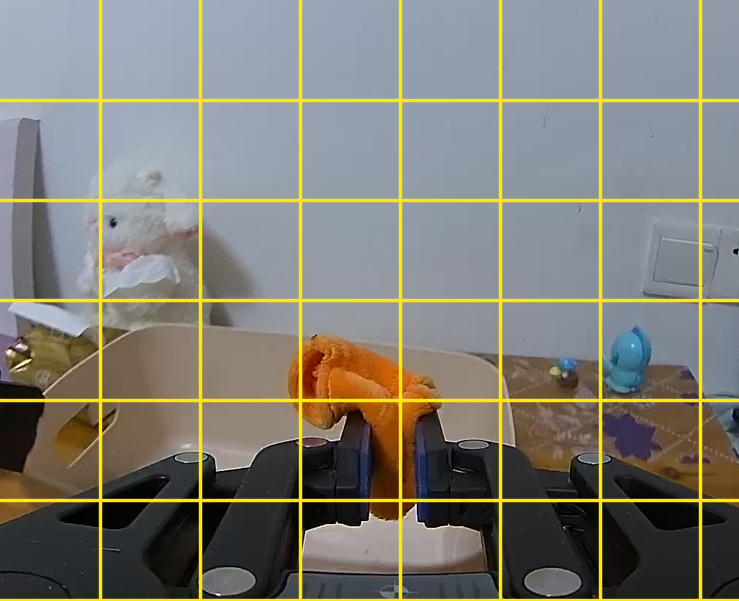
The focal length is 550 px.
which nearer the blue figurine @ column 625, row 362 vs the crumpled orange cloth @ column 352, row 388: The crumpled orange cloth
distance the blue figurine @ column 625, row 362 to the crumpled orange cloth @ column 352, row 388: 19 in
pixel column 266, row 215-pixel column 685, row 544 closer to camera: Pixel column 685, row 544
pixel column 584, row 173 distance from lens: 22 in
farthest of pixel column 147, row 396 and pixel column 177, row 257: Pixel column 177, row 257
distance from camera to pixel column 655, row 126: 20 in
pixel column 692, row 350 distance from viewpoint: 24 in
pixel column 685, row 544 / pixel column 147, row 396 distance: 18 in
